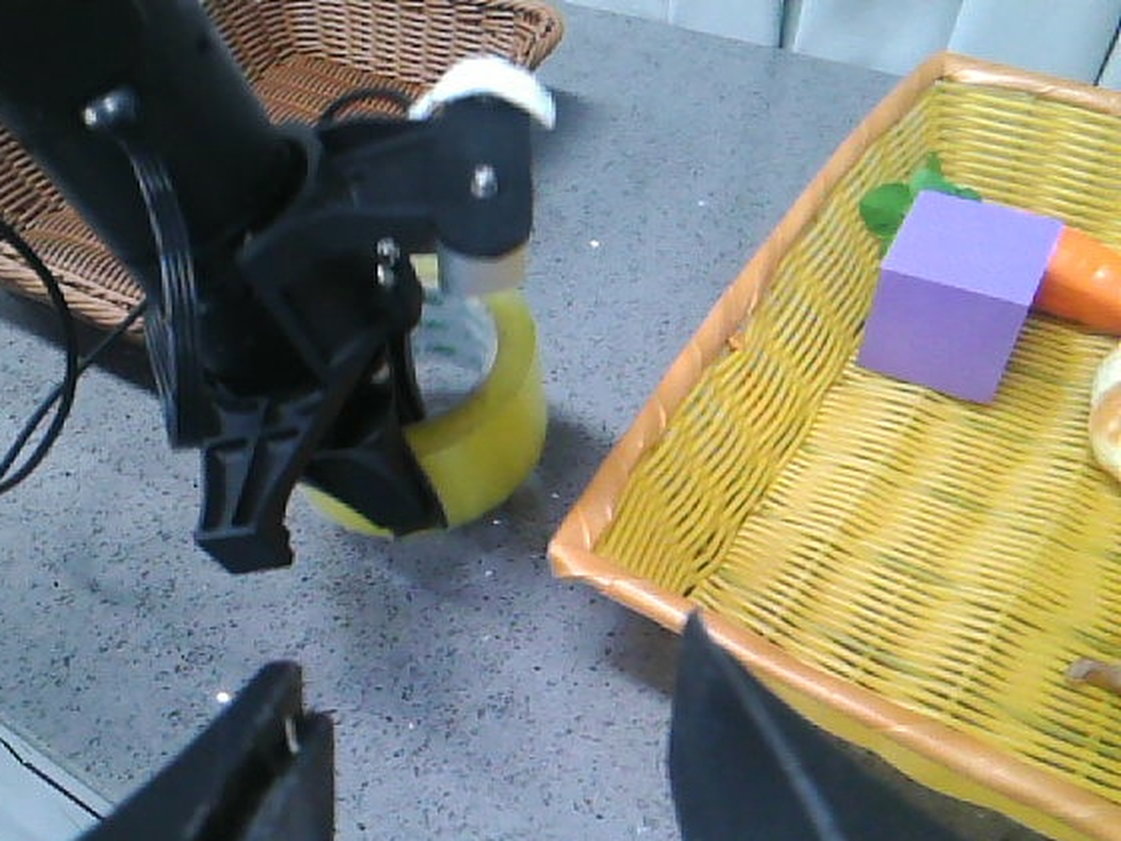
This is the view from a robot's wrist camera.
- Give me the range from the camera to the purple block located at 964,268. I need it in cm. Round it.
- around 41cm
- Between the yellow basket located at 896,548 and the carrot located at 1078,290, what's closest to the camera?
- the yellow basket
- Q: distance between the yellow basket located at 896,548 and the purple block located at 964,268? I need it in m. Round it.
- around 0.12m
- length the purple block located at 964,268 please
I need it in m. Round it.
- around 0.08m
